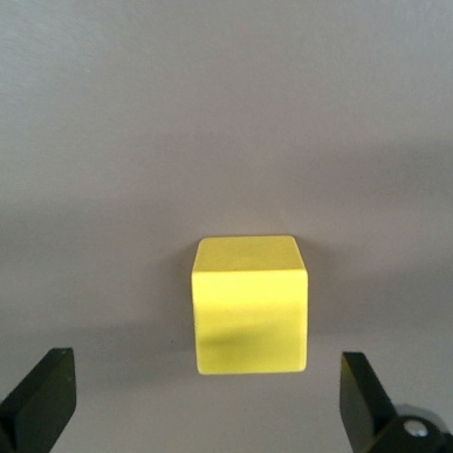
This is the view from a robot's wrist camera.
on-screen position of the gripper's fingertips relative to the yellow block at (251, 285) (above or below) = below
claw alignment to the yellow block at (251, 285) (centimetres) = right 1.5, up 2.0
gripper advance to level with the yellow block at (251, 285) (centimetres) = 3.1
